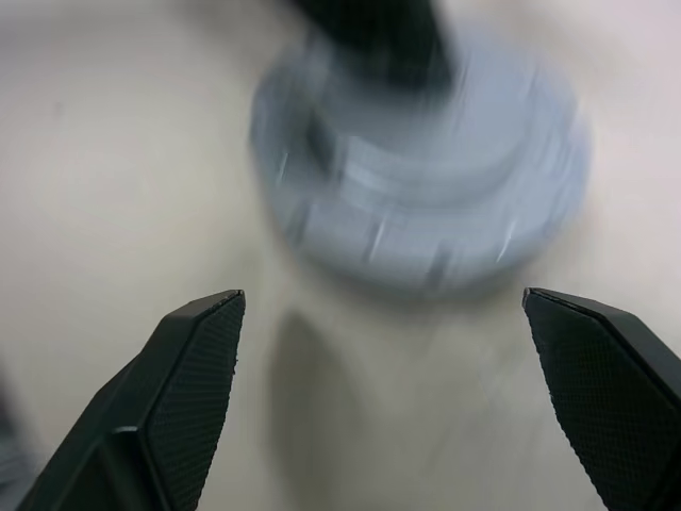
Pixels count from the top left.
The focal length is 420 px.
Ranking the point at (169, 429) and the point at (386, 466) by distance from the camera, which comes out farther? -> The point at (386, 466)
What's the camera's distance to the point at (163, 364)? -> 2.5 inches
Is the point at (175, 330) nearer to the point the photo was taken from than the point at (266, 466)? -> Yes
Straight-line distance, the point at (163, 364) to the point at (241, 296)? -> 1.3 inches
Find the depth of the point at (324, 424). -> 4.1 inches
